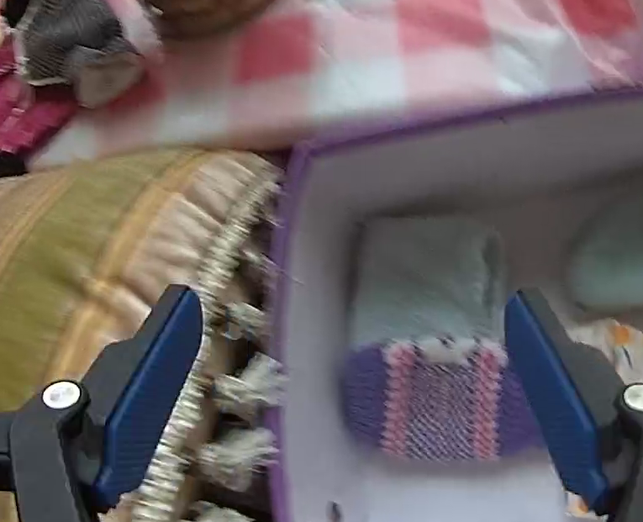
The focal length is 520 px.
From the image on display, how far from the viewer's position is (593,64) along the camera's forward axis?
0.247 meters

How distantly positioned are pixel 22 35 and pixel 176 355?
0.383 m

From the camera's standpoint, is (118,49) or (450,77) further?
(118,49)

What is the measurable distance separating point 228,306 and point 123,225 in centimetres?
6.3

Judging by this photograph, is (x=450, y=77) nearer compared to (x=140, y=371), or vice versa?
(x=140, y=371)

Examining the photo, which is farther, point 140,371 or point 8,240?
point 8,240

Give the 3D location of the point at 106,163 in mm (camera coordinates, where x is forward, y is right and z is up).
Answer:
(283, -127, 53)

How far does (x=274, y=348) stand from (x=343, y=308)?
0.074 m

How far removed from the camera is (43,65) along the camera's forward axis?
1.133 feet

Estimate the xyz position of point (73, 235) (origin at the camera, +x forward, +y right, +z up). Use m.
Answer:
(0.227, -0.118, 0.008)

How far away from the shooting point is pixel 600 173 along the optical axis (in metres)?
0.289

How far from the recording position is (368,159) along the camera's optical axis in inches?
10.76

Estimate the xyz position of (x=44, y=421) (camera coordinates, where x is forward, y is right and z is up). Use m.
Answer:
(0.072, -0.044, -0.027)

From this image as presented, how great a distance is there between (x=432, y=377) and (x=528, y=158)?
13.5cm

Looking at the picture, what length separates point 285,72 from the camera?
29.5 cm

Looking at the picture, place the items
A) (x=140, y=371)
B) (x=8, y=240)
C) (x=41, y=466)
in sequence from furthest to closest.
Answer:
(x=8, y=240) > (x=140, y=371) > (x=41, y=466)

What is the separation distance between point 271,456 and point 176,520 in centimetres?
5.8

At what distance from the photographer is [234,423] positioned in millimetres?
229

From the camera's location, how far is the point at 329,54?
0.289m

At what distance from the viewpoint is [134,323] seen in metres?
0.212

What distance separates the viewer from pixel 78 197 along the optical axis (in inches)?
9.86

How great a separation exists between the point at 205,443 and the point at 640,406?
184 millimetres

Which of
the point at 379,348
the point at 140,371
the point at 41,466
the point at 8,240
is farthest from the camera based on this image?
the point at 379,348
